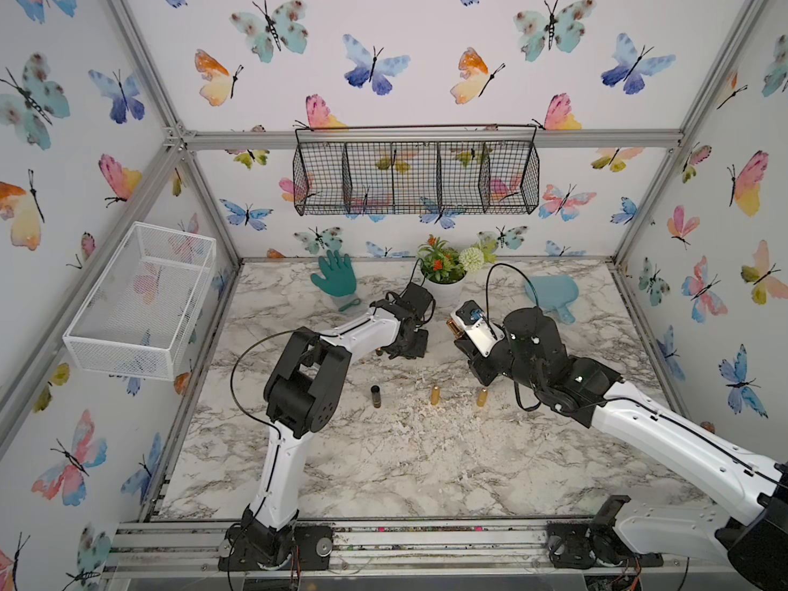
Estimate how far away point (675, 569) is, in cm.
73.3
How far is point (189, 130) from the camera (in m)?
0.947
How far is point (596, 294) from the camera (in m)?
1.152
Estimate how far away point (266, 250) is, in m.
1.250
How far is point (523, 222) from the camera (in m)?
1.182
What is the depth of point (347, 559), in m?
0.748
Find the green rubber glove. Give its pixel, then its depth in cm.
(339, 282), 118.4 cm
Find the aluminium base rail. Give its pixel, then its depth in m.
(447, 545), 0.767 m
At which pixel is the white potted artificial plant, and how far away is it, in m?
(435, 256), 1.007 m
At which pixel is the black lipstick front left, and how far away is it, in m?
(377, 399), 0.913 m
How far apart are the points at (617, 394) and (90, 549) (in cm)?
90.6
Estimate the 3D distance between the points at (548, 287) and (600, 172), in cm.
33.3
